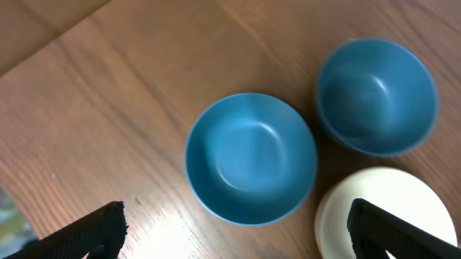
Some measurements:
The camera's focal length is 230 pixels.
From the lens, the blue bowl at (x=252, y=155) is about 14.1 in away.
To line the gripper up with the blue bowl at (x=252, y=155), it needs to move 1.2 in to the right.
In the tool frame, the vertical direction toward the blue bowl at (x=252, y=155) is down.
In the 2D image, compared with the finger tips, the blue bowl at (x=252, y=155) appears higher.
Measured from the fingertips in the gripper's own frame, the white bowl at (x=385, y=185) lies 8.4 in to the right, 5.5 in down and 7.3 in forward.
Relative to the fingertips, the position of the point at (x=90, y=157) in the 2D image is higher.
